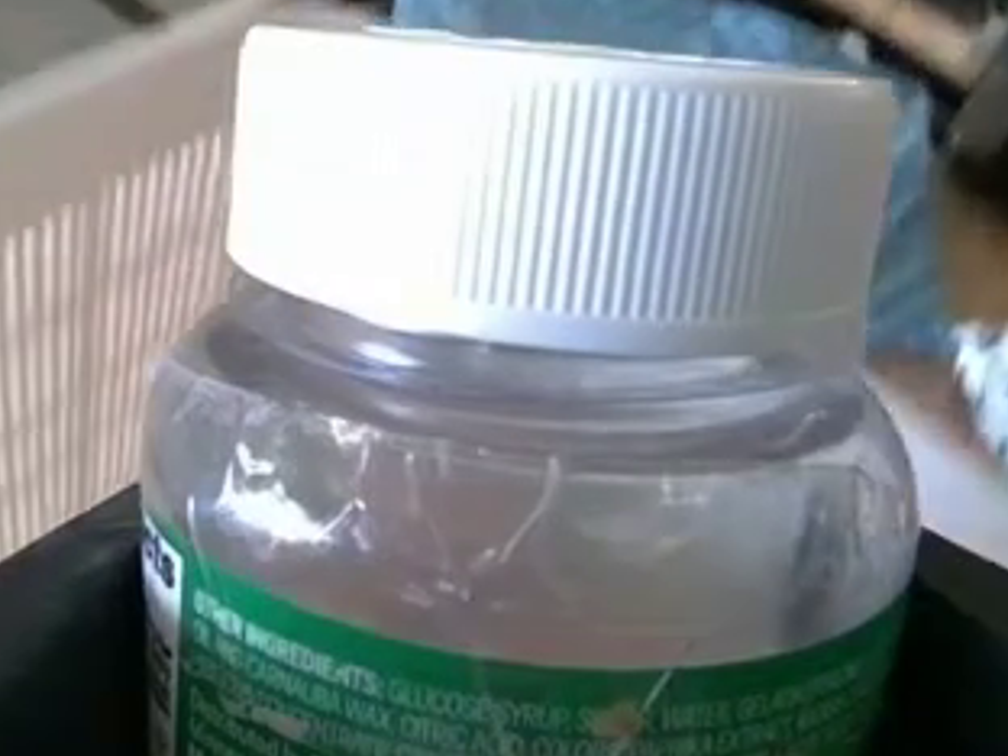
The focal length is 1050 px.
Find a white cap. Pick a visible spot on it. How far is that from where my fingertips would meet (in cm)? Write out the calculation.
Where the fingertips would meet: at (504, 535), depth: about 11.0 cm
White cap: at (563, 169), depth: about 6.1 cm
Ahead = object depth - fingertip depth = 6.1 - 11.0 = -4.9 cm
Right of the fingertips: about -0.1 cm
Down from the fingertips: about -3.0 cm
Distance = sqrt(ahead^2 + right^2 + down^2) = sqrt((-4.9)^2 + (-0.1)^2 + (-3.0)^2) = 5.7 cm
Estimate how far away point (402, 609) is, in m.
0.06
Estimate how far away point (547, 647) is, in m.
0.06
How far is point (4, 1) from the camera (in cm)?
185.5
